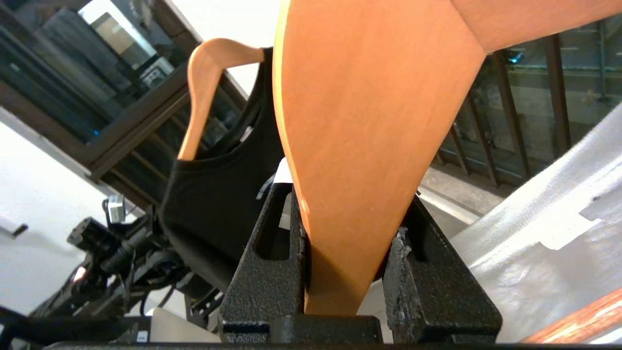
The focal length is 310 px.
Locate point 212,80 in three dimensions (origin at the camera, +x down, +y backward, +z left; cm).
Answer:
(-12.7, -42.6, 13.6)

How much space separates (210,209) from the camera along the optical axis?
480 mm

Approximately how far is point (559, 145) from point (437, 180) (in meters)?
0.59

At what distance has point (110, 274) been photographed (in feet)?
2.06

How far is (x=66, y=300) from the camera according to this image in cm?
60.4

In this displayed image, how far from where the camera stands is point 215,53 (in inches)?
16.46

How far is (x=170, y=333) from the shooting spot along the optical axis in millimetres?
429

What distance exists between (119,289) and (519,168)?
1094 millimetres

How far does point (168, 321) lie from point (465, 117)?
93.7 centimetres

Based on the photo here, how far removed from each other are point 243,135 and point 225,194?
93 millimetres

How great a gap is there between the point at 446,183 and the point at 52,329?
4.170ft

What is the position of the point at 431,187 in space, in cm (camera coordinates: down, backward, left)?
(5.8, -136.2, -51.3)

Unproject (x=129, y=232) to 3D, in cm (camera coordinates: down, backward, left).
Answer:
(11.3, -61.4, 36.1)

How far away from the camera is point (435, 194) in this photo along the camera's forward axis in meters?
1.32

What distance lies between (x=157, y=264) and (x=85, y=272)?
12.7 centimetres

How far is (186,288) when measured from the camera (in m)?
0.69

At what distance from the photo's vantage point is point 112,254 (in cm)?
60.4

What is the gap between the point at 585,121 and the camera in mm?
667
